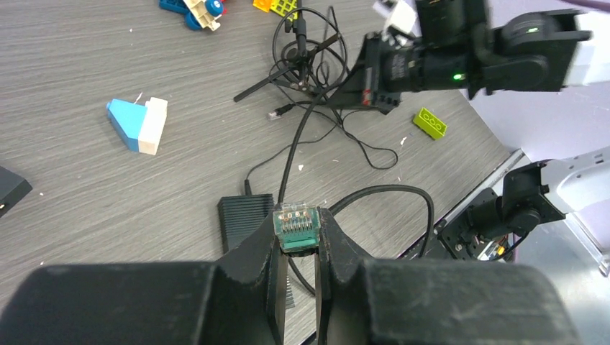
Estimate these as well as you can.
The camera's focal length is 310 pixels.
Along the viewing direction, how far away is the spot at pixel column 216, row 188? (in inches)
15.7 inches
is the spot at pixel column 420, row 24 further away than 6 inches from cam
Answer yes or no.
Yes
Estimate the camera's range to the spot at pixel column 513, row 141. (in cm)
74.6 centimetres
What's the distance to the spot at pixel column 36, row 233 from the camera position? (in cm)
30.5 centimetres
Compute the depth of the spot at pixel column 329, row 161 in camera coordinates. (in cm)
49.3 centimetres
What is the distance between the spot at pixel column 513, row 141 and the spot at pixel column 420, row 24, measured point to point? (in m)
0.567 metres
